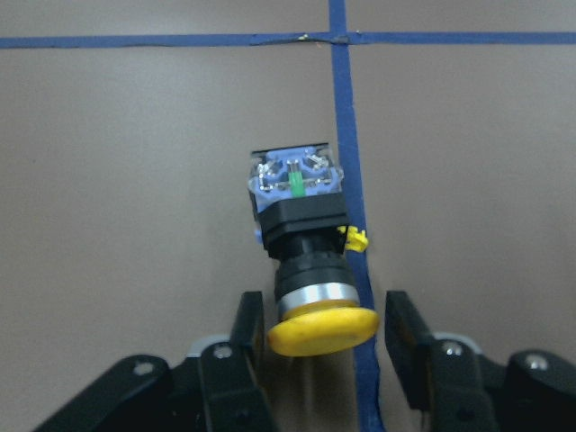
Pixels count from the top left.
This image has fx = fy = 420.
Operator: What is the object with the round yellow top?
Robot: A push-button switch
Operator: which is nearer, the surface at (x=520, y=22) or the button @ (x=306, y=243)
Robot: The button @ (x=306, y=243).
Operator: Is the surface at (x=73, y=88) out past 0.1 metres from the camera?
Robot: Yep.
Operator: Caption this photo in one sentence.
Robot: A gripper's black fingers reach toward a yellow push-button switch lying on a brown surface marked with blue lines.
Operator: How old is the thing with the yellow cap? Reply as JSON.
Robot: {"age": null, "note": "can't tell from the photo"}
